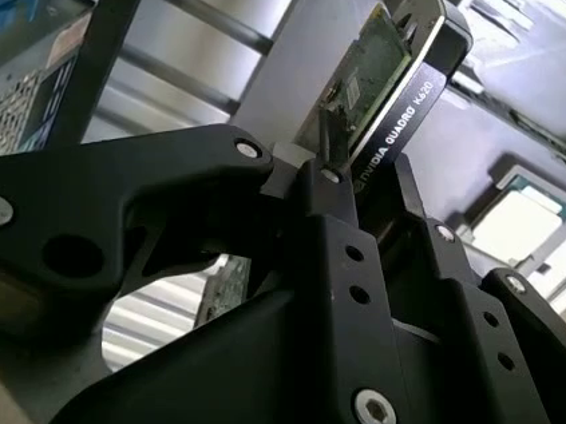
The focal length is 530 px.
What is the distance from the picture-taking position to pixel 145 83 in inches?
11.12

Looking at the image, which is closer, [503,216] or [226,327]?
[226,327]

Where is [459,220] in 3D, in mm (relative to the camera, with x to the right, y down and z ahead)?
(107, 5, 312)

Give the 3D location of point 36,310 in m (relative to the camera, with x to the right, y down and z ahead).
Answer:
(-0.029, 0.012, 0.066)

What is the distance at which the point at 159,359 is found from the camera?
6.8 centimetres

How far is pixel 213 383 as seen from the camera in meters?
0.07

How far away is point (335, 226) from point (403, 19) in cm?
7.4

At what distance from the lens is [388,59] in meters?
0.13

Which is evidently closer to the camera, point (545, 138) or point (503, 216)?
point (545, 138)

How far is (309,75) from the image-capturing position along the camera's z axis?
0.885ft

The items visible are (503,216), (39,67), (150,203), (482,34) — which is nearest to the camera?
(150,203)

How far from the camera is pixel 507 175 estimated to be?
0.920ft

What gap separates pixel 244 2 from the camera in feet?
0.83

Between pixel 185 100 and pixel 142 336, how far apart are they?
193mm

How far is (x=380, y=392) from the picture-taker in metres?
0.07

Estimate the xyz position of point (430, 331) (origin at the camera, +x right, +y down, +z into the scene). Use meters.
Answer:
(0.027, 0.022, 0.097)

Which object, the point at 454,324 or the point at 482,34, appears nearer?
the point at 454,324

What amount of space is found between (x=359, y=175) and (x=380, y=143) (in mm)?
10

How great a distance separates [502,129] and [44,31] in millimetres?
223

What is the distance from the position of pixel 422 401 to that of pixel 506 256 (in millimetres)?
258

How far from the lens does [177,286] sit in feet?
1.21

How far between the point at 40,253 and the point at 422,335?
6.0 cm

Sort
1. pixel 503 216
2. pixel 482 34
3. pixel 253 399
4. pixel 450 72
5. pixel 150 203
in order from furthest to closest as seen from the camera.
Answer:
pixel 503 216 → pixel 482 34 → pixel 450 72 → pixel 150 203 → pixel 253 399
